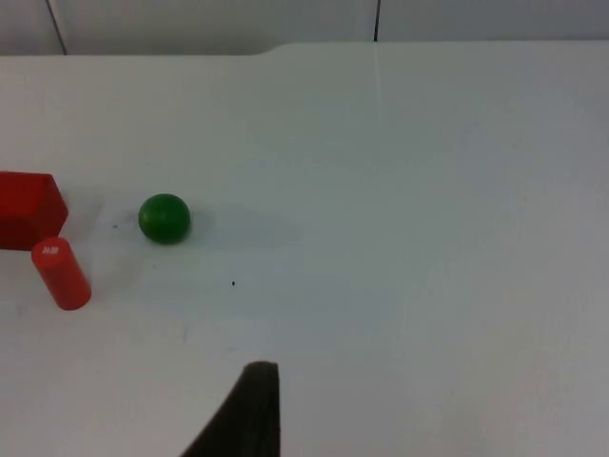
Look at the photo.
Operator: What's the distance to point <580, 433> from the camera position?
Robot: That's 41.0 cm.
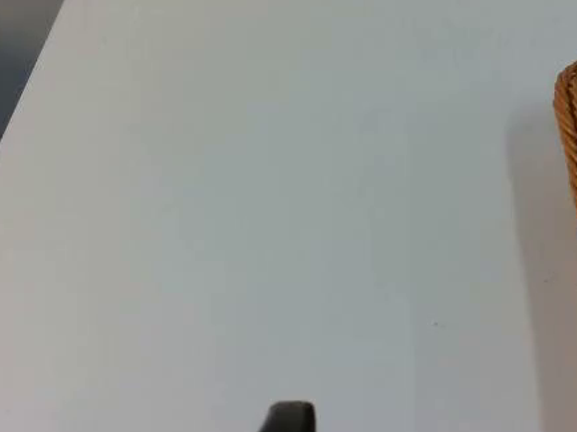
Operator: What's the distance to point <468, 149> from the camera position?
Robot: That's 55.1 cm.
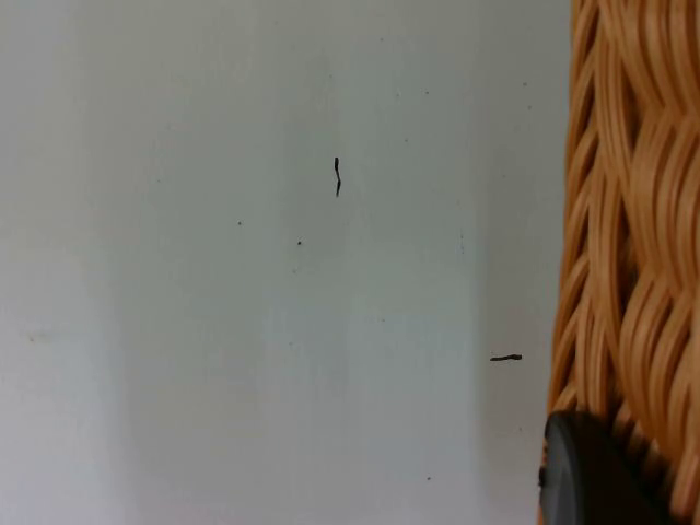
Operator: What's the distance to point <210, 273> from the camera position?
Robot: That's 22.5 cm.
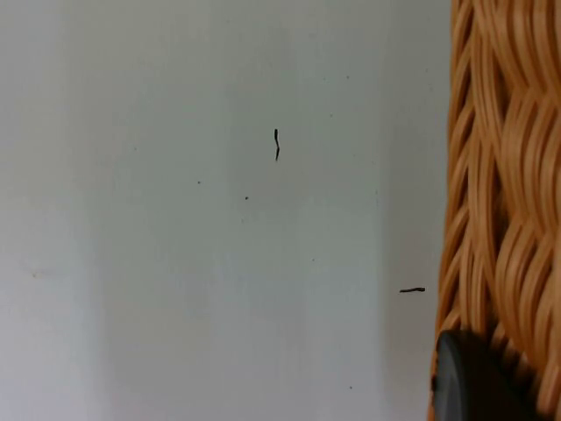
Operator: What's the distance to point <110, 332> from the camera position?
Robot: That's 22.3 cm.
